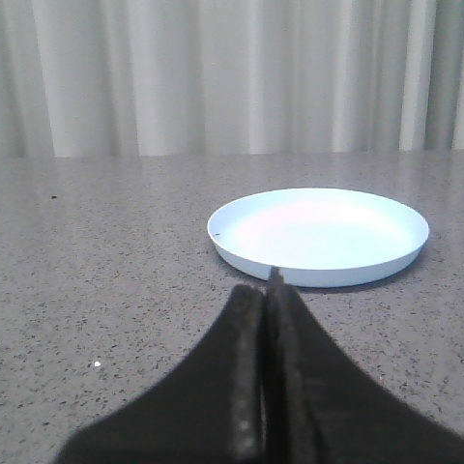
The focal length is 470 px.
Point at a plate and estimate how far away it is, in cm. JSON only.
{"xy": [319, 235], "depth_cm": 42.7}
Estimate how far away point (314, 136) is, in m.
0.751
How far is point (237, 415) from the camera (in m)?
0.064
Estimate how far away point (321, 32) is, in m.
0.695
